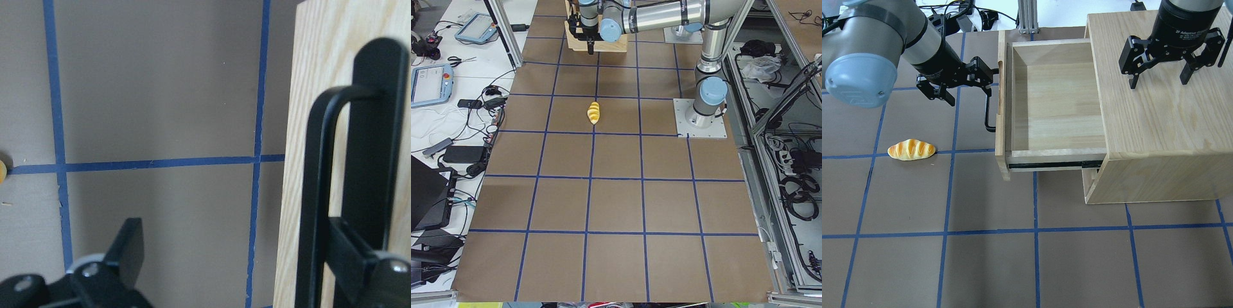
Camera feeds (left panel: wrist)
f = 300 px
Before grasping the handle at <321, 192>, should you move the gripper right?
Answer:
Yes.
